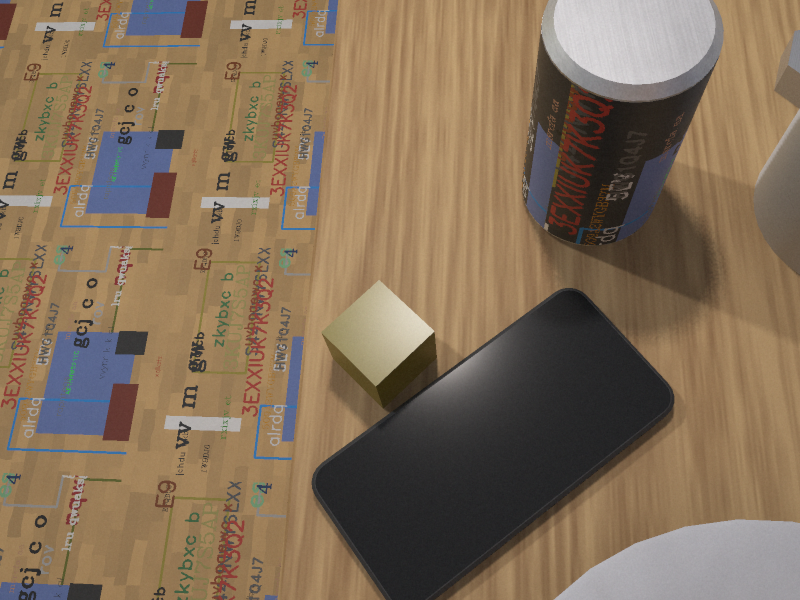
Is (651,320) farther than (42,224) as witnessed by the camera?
No

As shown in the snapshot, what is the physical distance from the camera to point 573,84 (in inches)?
11.71

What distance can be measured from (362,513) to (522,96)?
0.233m

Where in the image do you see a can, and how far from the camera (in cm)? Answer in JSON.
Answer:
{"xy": [613, 110], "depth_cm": 29.8}

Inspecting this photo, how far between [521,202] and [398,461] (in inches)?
5.72

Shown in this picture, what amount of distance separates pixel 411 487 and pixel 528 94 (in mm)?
218

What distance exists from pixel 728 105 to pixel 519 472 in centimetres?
22.5

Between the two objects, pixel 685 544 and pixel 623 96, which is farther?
pixel 685 544

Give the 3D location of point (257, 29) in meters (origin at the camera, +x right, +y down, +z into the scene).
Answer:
(-0.224, -0.425, 1.287)

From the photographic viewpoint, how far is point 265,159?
119.1 centimetres

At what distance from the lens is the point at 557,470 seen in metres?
0.351

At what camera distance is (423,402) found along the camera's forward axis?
36.7 centimetres

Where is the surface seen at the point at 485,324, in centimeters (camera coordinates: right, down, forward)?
(4.0, 1.2, 38.8)

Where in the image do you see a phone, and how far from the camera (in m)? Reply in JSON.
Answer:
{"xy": [490, 446], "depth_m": 0.357}

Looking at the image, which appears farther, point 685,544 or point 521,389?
point 521,389

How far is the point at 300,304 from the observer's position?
109.7 centimetres

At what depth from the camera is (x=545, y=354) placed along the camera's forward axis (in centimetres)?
37.2

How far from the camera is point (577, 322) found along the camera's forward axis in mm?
376

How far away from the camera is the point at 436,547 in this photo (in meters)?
0.342
